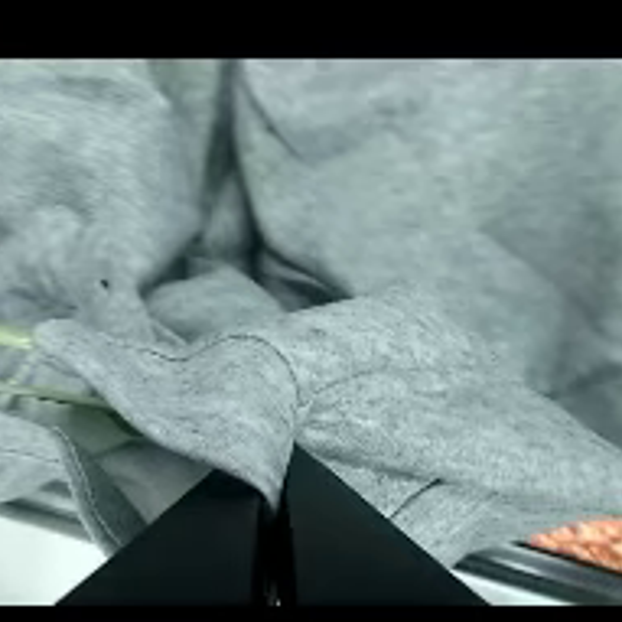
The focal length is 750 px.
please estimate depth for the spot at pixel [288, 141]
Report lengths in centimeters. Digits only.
41.1
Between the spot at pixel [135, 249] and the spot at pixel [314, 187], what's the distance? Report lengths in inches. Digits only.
4.0
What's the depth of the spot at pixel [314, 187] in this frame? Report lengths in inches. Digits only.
16.0
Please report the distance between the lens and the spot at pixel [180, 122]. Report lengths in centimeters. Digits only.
41.2
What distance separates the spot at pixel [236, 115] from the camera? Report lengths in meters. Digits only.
0.419
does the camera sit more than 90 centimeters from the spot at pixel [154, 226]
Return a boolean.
False
